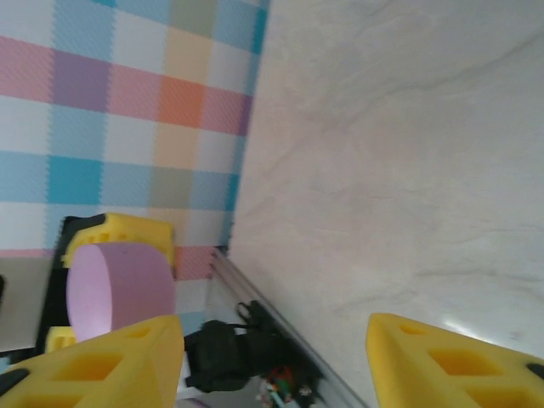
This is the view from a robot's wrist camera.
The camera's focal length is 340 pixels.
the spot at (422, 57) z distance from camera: 0.338 metres
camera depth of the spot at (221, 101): 0.697 metres
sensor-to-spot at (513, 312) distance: 0.259 metres
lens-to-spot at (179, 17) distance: 0.613 metres
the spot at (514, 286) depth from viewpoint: 0.259 metres
